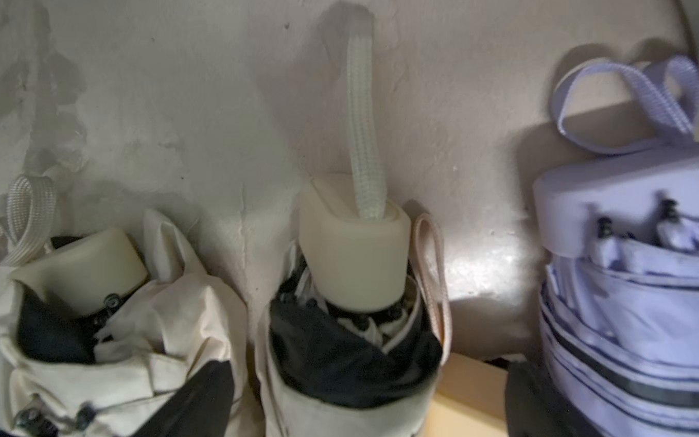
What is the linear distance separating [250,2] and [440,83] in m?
0.074

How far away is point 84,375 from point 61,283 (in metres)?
0.031

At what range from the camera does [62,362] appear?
116 mm

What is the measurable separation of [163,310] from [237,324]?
0.032 meters

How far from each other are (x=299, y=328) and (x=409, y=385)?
0.109ft

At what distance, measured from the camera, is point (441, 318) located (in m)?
0.146

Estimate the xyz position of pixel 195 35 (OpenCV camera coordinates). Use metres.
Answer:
(-0.058, -0.065, 0.129)

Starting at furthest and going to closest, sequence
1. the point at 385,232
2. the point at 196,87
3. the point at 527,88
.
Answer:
the point at 196,87
the point at 527,88
the point at 385,232

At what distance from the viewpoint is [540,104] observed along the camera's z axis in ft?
0.378

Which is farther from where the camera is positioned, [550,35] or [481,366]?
[481,366]

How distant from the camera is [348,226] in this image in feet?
0.297

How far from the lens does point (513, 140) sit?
121 millimetres

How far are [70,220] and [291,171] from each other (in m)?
0.105

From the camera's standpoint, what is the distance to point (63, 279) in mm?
126

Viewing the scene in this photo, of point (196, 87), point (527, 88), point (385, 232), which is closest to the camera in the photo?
point (385, 232)

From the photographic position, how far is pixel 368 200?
94mm

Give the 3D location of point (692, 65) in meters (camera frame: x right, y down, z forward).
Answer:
(0.110, -0.046, 0.099)

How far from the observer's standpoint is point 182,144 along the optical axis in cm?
14.3

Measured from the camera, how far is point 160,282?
13.7cm

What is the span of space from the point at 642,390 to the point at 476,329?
0.057m

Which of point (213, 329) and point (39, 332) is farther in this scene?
point (213, 329)

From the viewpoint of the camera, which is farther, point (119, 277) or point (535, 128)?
point (119, 277)

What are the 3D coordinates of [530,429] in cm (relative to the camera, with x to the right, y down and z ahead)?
(4.4, 4.7, 8.6)
